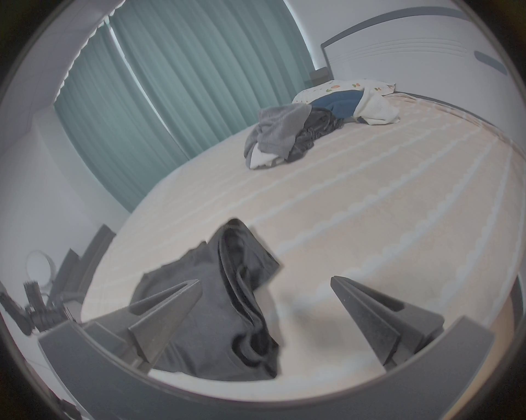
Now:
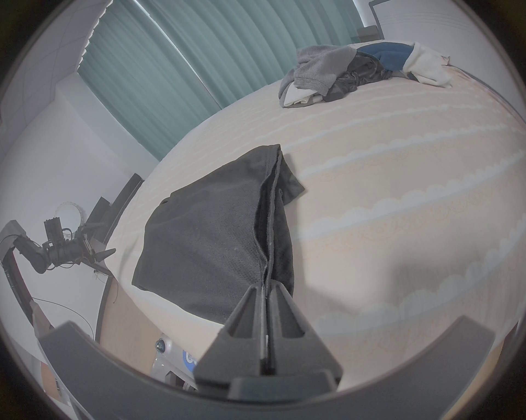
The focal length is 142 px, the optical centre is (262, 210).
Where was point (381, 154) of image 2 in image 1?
[341, 223]
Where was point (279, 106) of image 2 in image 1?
[245, 167]
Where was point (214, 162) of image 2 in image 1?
[190, 230]
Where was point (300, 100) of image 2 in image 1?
[265, 163]
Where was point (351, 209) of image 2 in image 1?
[322, 282]
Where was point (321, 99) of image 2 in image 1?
[283, 161]
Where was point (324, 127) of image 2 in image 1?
[290, 196]
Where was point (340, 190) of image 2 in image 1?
[311, 265]
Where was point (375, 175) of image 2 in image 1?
[339, 247]
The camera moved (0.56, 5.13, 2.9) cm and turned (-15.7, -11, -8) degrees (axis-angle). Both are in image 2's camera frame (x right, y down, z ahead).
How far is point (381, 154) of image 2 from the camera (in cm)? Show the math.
In image 1: (341, 223)
Lens distortion: too large to triangulate
Depth ≈ 12.3 cm
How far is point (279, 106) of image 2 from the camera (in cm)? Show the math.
In image 1: (245, 167)
Lens distortion: too large to triangulate
Depth ≈ 36.6 cm
